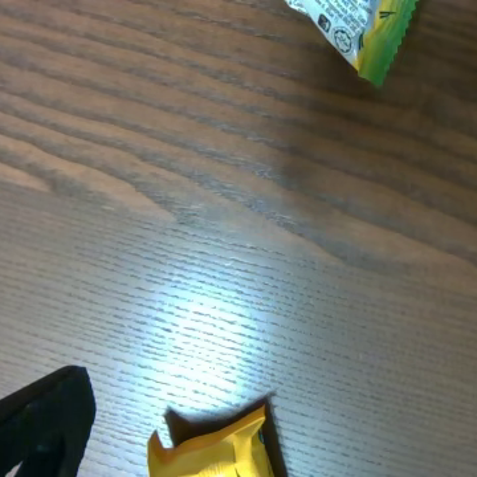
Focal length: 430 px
[request] How far should I advance the hand so its fingertips are level with the yellow packet seen at (225, 452) in mm? Just the number.
[reply] 56
[request] Shift needed to aim at the yellow packet seen at (225, 452), excluding any forward motion in mm? Just the number. Use signs: + is right and up.
[reply] -26, -95
